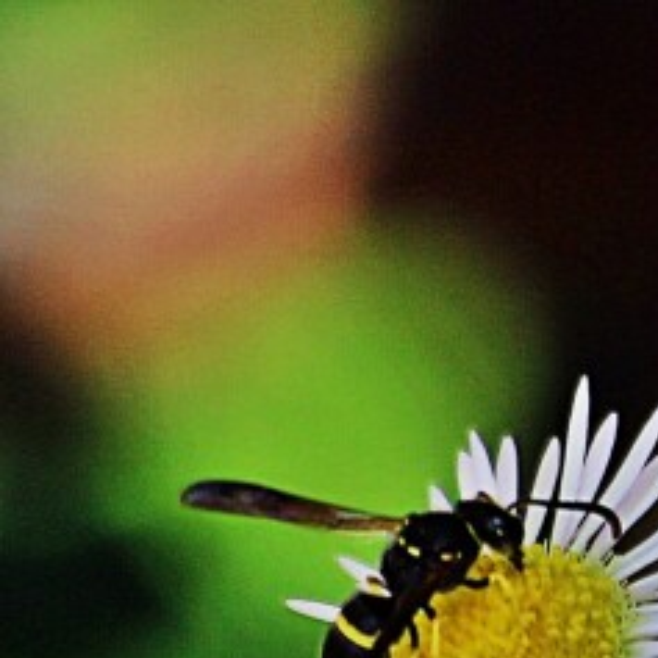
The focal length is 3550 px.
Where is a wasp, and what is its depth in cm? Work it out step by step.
Position in the image: (403, 570)
Edges: (187, 503), (620, 531)
Apparent size = sqrt((620 - 187)^2 + (531 - 503)^2) = 434 px
Actual size: about 1.2 cm
Depth = focal length * actual size / apparent size = 3550 * 1.2 / 434 = 9.8 cm
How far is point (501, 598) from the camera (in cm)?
9.8
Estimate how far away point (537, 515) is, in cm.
10.2
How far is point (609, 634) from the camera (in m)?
0.097
